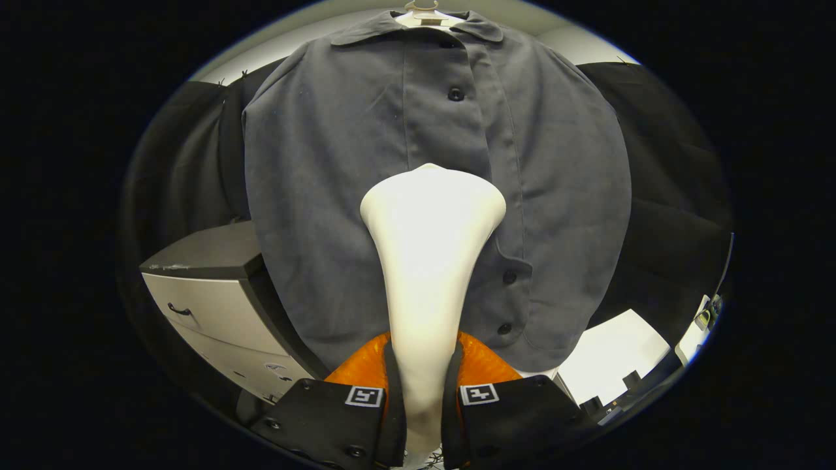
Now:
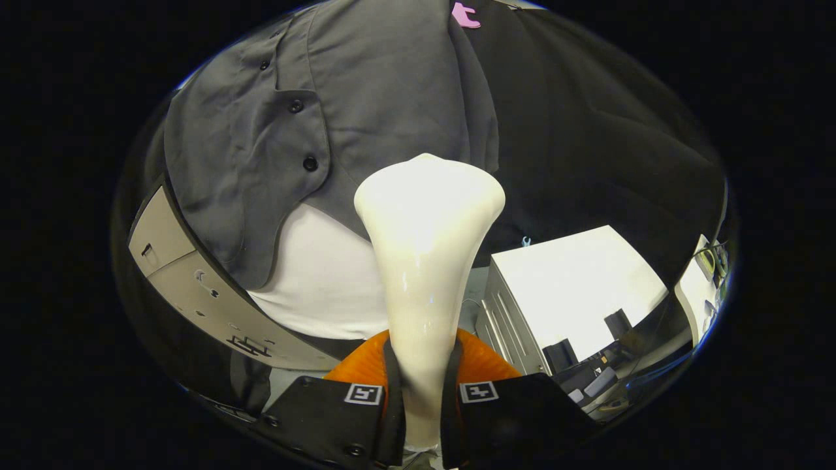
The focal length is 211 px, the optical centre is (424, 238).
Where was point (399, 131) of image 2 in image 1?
[568, 306]
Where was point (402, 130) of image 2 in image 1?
[570, 304]
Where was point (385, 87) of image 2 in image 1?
[574, 266]
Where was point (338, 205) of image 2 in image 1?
[513, 363]
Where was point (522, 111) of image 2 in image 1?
hidden
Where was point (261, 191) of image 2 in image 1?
hidden
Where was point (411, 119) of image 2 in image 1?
[578, 295]
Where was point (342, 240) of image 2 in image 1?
hidden
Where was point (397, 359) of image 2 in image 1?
on the gripper
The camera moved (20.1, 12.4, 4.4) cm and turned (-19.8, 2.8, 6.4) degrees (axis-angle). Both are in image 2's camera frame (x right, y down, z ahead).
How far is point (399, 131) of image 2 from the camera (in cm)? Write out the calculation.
Same point in image 1: (568, 306)
Lens distortion: too large to triangulate
Estimated depth ≈ 18.4 cm
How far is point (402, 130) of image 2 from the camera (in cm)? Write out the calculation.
Same point in image 1: (570, 304)
Lens distortion: too large to triangulate
Estimated depth ≈ 18.4 cm
